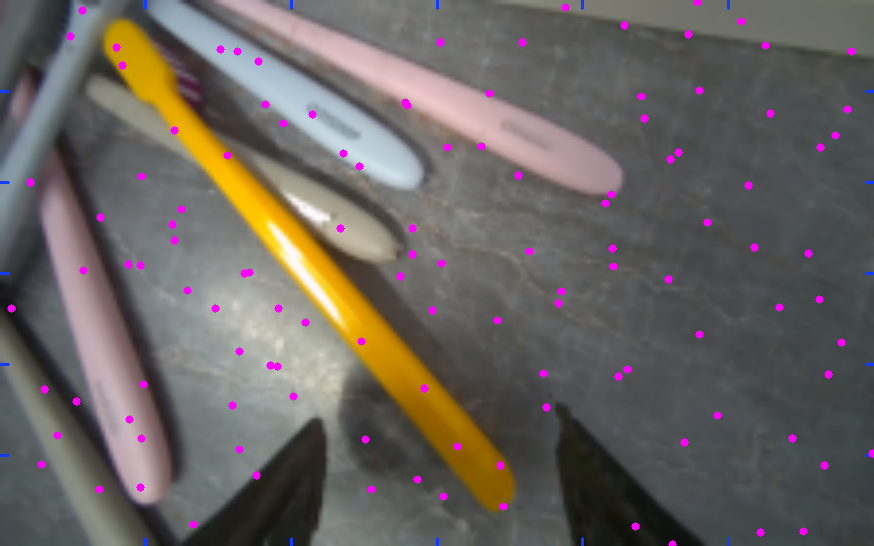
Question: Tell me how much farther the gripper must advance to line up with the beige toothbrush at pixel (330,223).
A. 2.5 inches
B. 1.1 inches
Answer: B. 1.1 inches

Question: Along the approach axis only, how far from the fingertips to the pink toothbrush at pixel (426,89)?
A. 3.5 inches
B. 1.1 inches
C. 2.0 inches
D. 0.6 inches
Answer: C. 2.0 inches

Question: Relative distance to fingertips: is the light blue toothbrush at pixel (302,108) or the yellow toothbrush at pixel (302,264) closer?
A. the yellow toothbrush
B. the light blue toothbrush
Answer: A. the yellow toothbrush

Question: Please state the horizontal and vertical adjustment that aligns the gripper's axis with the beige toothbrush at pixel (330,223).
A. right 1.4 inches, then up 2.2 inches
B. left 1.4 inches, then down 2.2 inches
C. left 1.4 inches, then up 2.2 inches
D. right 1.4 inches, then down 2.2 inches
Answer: C. left 1.4 inches, then up 2.2 inches

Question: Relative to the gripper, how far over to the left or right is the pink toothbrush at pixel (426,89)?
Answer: left 0.2 inches

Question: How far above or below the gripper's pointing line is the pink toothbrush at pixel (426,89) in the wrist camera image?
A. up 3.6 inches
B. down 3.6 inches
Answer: A. up 3.6 inches

